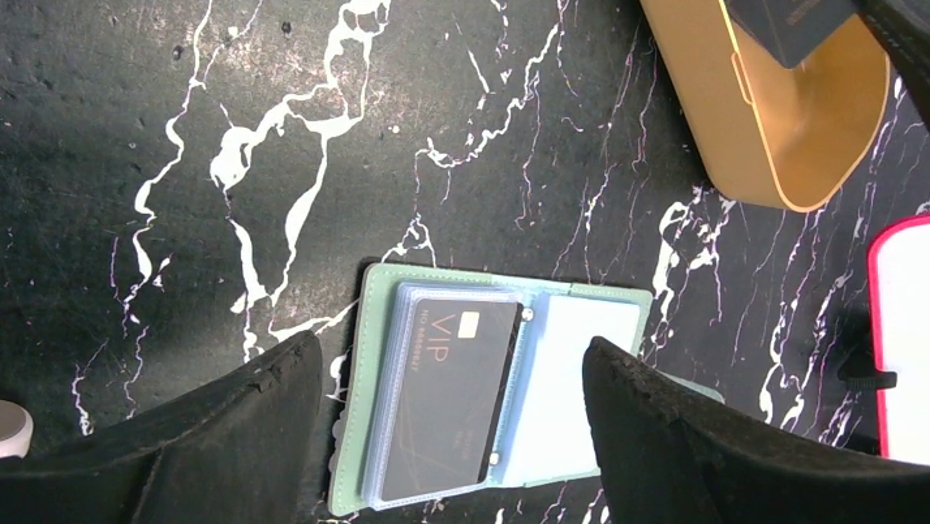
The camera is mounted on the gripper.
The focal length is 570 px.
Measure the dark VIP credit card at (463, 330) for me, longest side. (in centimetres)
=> 8.4 centimeters or so.
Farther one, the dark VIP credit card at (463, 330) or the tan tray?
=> That would be the tan tray.
